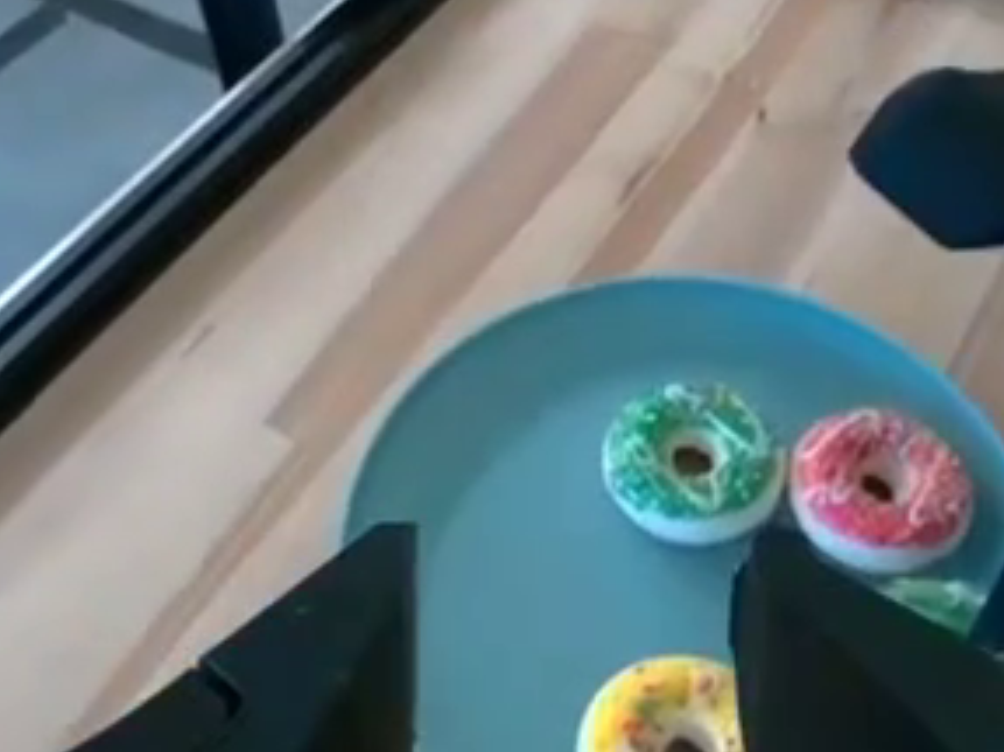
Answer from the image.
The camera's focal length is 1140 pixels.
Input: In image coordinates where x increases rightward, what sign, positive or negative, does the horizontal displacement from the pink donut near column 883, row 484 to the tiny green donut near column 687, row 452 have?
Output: Negative.
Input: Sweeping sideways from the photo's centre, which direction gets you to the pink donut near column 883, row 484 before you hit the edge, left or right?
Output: Right.
